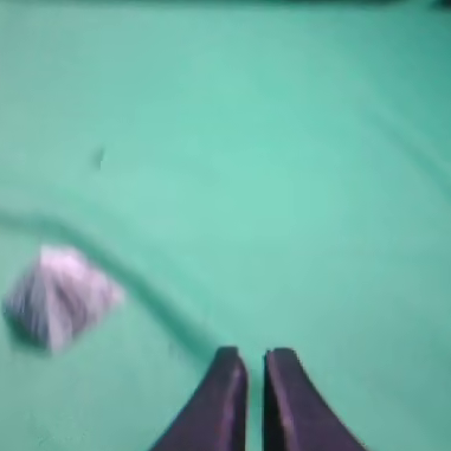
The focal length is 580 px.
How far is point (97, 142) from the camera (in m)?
0.523
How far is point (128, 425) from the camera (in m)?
0.350
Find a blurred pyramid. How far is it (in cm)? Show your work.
Position in the image: (58, 297)
Endpoints: (27, 341), (90, 263)
Apparent size = √((90 − 27)² + (341 − 263)²) = 100 px
Real size ≈ 6.6 cm
Distance = focal length × real size ÷ apparent size = 580 × 6.6 ÷ 100 = 38.3 cm
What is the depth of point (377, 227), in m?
0.450
